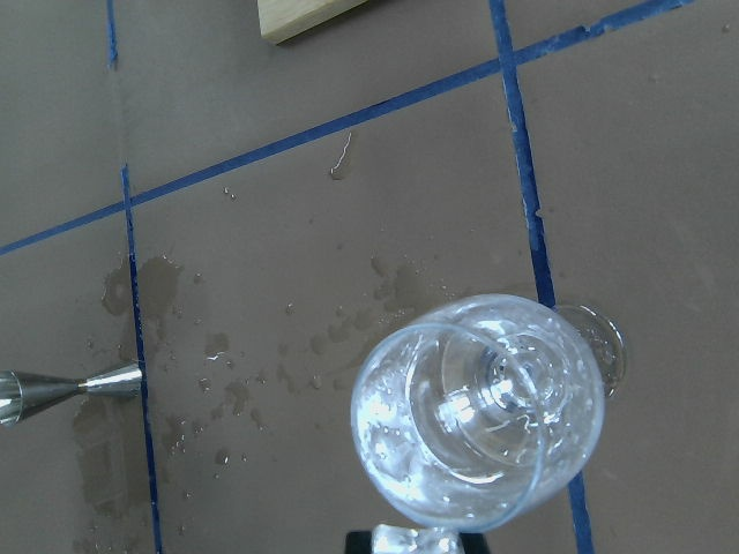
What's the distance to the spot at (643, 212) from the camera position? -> 309 millimetres.
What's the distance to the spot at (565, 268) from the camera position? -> 331 millimetres.
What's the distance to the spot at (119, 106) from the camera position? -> 562 millimetres.
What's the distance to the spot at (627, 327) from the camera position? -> 313 millimetres.
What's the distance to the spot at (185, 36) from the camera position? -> 511 millimetres.
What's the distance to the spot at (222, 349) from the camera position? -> 479 millimetres.
